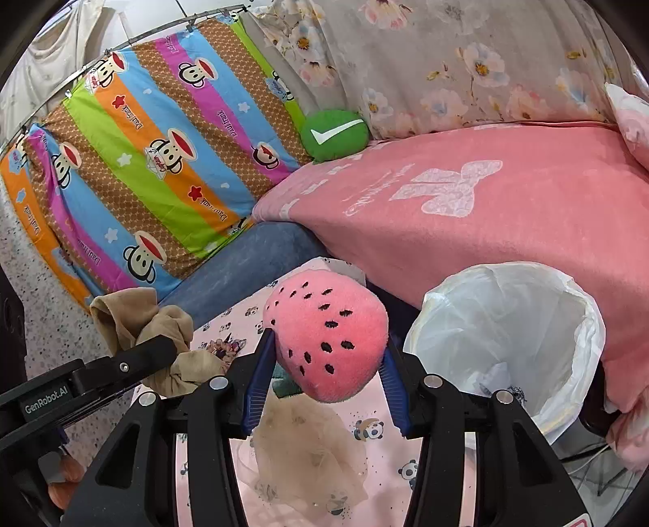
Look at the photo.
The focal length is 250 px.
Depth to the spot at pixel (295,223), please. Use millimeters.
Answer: 899 millimeters
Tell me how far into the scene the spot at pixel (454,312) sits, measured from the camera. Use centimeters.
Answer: 33.0 centimeters
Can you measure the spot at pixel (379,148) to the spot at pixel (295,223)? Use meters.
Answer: 0.541 meters
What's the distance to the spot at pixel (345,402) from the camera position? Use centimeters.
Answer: 27.6 centimeters
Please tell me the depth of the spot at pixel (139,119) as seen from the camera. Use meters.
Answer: 0.678 meters
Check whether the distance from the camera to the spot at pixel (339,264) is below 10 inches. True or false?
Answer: False
